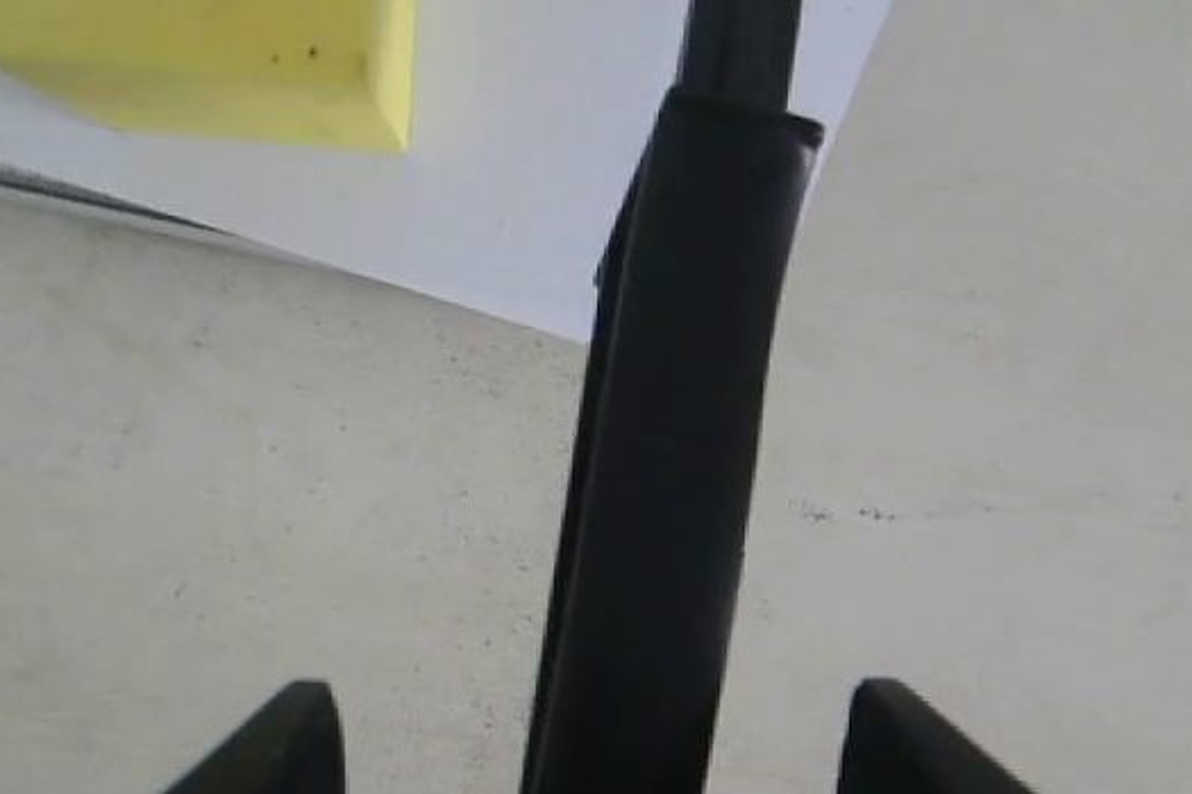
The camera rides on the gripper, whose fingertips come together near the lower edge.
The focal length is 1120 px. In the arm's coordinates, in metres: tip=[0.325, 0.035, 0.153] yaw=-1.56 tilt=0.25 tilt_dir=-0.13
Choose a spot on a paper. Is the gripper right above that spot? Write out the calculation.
Paper: at (546, 60)
Going straight down, the gripper lands at: (595, 757)
Error right in the picture ≈ -0.006 m
Error up in the picture ≈ 0.102 m
Picture right, in the arm's axes = (cos(yaw), sin(yaw)) = (cos(-1.56), sin(-1.56)) = (0.011, -1.000)
Picture up, in the arm's axes = (-sin(yaw), cos(yaw)) = (1.000, 0.011)
Move = error right × picture right + error up × picture up = -0.006 × (0.011, -1.000) + 0.102 × (1.000, 0.011) = (0.102, 0.007) m
New position = tip + move = (0.325, 0.035) + (0.102, 0.007) = (0.427, 0.042) m
Distance to move = √(0.102² + 0.007²) = 0.102 m
Lined up (within 0.02 m)? 0.102 ≥ 0.02, so no
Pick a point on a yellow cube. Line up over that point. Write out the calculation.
Yellow cube: at (269, 53)
Going straight down, the gripper lands at: (595, 757)
Error right in the picture ≈ -0.048 m
Error up in the picture ≈ 0.088 m
Picture right, in the arm's axes = (cos(yaw), sin(yaw)) = (cos(-1.56), sin(-1.56)) = (0.011, -1.000)
Picture up, in the arm's axes = (-sin(yaw), cos(yaw)) = (1.000, 0.011)
Move = error right × picture right + error up × picture up = -0.048 × (0.011, -1.000) + 0.088 × (1.000, 0.011) = (0.087, 0.049) m
New position = tip + move = (0.325, 0.035) + (0.087, 0.049) = (0.412, 0.084) m
Distance to move = √(0.087² + 0.049²) = 0.100 m
Lined up before moving (within 0.02 m)? 0.100 ≥ 0.02, so no
